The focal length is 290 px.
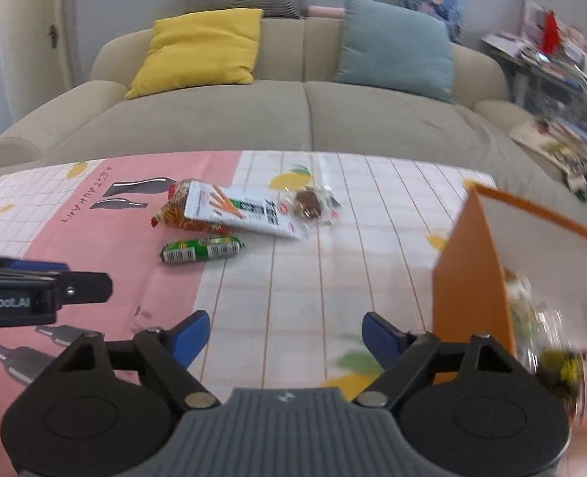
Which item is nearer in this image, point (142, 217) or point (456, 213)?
point (142, 217)

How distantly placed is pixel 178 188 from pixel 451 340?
31.9cm

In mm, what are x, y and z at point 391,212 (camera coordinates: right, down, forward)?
(133, -35, 379)

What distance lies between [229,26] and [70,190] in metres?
0.81

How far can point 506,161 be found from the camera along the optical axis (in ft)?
1.92

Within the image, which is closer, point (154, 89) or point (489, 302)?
point (489, 302)

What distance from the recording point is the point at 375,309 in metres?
0.26

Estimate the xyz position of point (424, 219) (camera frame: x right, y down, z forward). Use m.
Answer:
(0.180, -0.027, 0.374)

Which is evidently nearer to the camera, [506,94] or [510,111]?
[510,111]

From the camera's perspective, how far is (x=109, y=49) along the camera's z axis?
93.1cm

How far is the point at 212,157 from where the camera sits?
48.4 cm

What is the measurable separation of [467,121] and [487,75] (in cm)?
60.0

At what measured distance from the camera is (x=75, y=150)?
54.4cm

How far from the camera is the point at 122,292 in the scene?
0.860 feet

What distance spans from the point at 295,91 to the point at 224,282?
74.0cm

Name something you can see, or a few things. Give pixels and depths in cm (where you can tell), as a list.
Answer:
- red-orange noodle pack [182, 211]: 30.4 cm
- clear-wrapped chocolate [309, 204]
- white stick-snack packet [240, 211]: 31.7 cm
- green sausage stick [202, 250]: 28.8 cm

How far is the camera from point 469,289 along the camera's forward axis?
0.19m

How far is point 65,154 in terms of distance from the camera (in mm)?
534
